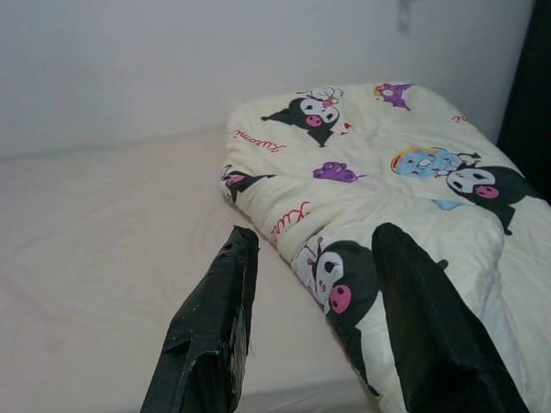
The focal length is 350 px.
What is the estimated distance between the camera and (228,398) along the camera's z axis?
6.7 centimetres

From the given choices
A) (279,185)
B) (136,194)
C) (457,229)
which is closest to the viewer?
(457,229)

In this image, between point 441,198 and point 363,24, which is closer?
point 441,198

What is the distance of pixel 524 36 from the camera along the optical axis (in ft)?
3.529

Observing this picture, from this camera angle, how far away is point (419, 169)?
0.766 meters

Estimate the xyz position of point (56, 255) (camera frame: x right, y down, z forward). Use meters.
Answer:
(-0.500, 0.113, 0.785)

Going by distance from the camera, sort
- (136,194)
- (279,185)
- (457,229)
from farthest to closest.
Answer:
(136,194), (279,185), (457,229)

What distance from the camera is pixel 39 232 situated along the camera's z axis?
848 mm

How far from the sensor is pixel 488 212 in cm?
52.5

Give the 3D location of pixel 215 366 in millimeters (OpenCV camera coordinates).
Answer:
(-11, 28, 62)

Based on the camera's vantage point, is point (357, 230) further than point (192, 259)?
No

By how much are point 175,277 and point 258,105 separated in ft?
1.854

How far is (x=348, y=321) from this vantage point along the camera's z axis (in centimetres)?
46.8

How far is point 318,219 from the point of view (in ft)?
1.899

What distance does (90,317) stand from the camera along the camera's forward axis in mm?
625

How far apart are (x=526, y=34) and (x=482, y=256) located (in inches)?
37.74

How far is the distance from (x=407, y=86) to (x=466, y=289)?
0.751 metres

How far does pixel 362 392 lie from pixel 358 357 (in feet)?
0.242

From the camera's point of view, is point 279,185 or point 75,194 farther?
point 75,194

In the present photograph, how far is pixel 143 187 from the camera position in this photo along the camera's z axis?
0.919 meters

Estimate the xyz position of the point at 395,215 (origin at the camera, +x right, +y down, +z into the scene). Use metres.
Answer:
(0.175, 0.015, 0.536)

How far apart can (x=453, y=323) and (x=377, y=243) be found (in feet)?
0.128

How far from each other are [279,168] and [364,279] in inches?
15.82
